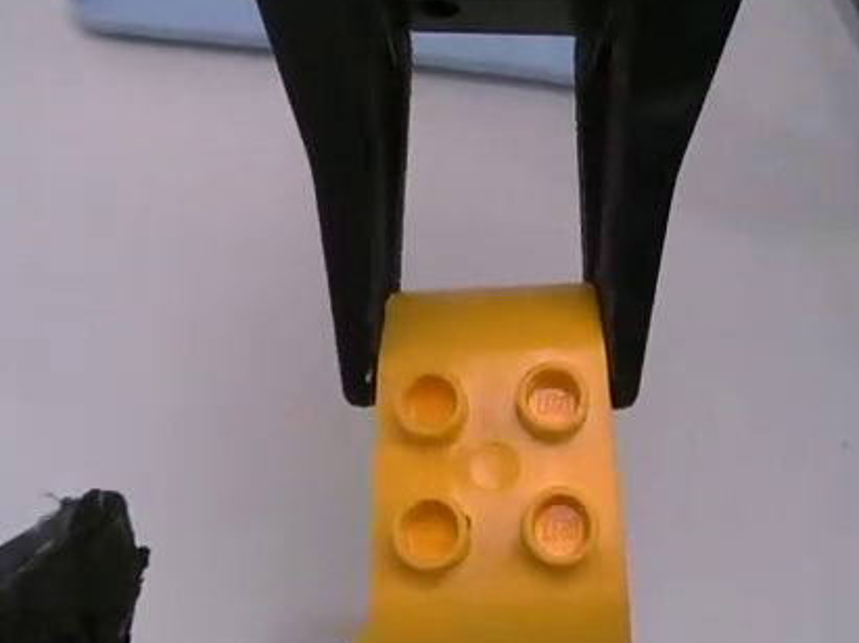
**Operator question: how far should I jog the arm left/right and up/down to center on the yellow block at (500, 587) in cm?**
Needs 0.1 centimeters to the left and 0.7 centimeters down to point at the yellow block at (500, 587).

